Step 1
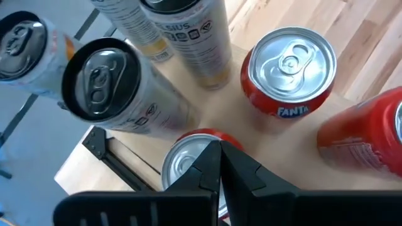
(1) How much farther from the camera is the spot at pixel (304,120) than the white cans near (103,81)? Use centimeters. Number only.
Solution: 11.8
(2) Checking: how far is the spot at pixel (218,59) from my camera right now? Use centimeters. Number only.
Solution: 19.3
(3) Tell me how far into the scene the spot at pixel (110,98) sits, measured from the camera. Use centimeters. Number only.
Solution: 11.8
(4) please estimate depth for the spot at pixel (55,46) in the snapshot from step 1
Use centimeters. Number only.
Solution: 14.2
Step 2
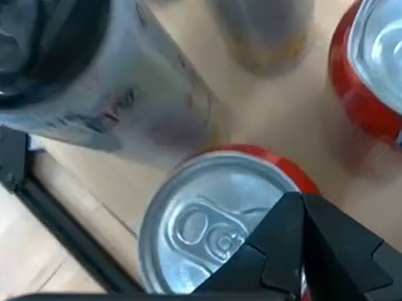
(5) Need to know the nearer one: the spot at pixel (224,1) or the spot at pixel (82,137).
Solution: spot at pixel (82,137)
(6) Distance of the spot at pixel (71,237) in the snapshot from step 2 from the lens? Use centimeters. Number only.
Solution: 42.0
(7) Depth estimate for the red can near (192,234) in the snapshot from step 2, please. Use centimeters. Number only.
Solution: 12.2
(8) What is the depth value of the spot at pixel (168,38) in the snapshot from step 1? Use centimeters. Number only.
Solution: 14.9
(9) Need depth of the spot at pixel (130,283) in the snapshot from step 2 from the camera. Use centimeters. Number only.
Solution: 40.0
